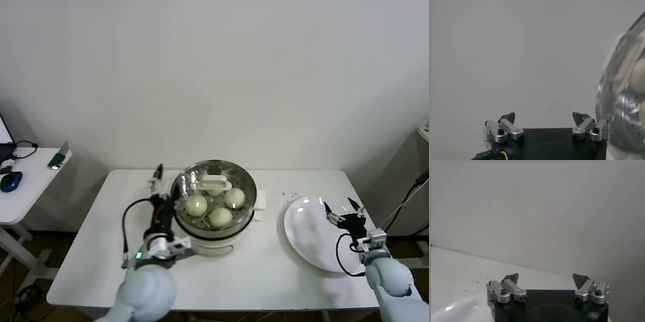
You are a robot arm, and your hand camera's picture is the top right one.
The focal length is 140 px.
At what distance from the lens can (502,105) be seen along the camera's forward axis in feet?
1.751

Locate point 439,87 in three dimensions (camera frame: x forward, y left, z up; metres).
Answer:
(0.552, 0.385, -0.030)

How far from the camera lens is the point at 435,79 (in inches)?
21.71

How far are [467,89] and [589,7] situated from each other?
0.537 m

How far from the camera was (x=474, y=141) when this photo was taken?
55.1 centimetres

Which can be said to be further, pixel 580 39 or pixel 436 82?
pixel 436 82

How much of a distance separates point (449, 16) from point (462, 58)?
169 mm

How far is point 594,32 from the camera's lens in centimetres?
50.0

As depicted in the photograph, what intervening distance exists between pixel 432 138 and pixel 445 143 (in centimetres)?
5.9

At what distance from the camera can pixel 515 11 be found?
524 millimetres

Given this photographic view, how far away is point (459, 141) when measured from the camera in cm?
55.6

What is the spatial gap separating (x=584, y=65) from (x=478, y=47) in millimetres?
393

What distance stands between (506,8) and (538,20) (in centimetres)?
12.6

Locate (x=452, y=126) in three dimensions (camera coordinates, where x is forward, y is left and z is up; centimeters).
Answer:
(55.5, 33.6, -18.3)

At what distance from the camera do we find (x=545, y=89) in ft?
1.694

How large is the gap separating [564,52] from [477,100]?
0.369m

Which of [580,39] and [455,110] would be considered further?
[455,110]

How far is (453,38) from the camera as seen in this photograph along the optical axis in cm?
54.3

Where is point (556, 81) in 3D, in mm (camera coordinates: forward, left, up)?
(513, -63, -7)

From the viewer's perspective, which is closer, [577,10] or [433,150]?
[577,10]

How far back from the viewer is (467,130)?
0.551m
